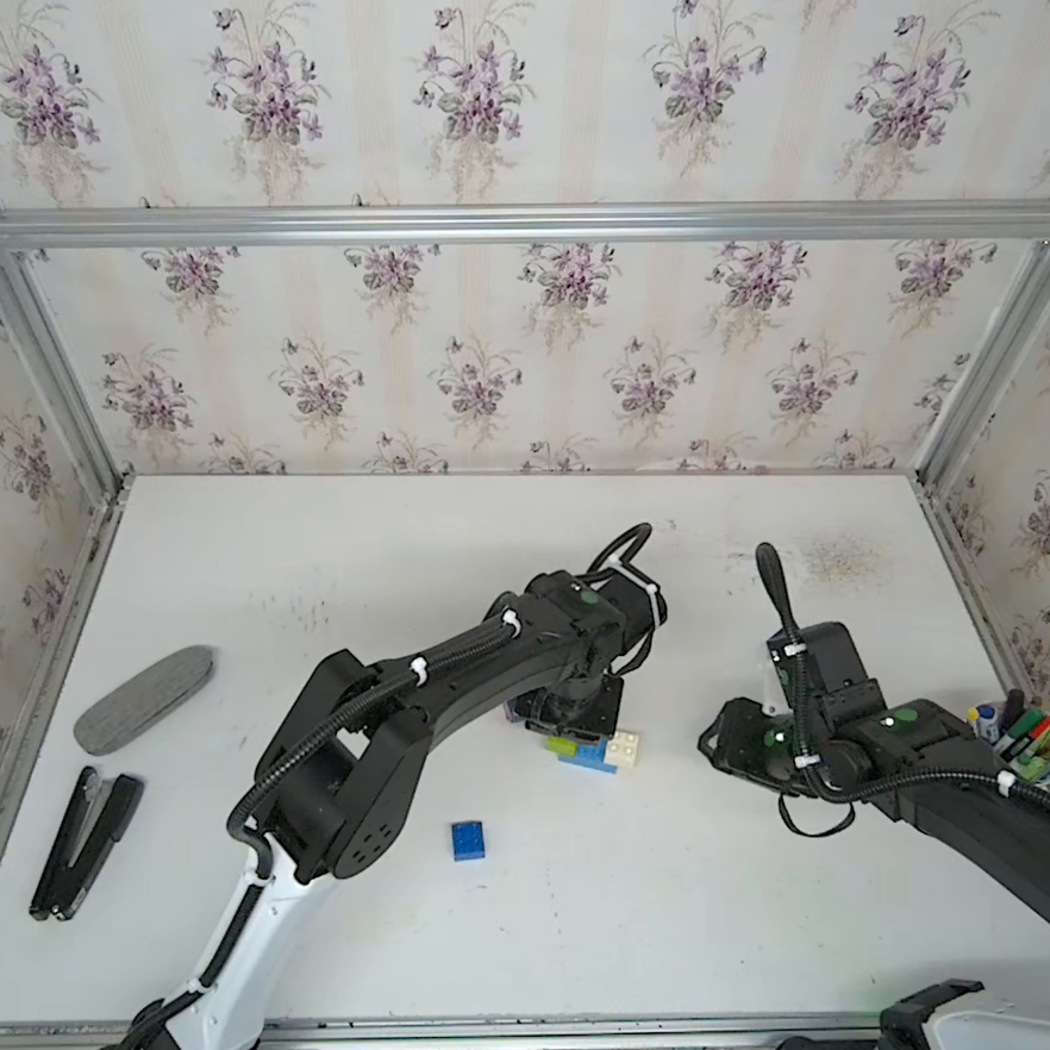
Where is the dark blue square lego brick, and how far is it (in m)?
(468, 835), 0.877 m
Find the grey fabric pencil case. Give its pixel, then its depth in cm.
(131, 706), 94.6 cm
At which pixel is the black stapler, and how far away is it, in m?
(102, 811), 0.880 m
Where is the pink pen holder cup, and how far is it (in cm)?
(1030, 744), 84.8 cm
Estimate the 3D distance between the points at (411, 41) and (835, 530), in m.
0.776
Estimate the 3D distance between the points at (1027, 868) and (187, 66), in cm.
97.2
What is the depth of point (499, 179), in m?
0.960
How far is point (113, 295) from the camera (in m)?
1.036
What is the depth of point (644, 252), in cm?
103.2
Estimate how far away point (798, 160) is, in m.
0.945
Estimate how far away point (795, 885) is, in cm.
86.7
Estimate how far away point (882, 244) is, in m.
1.016
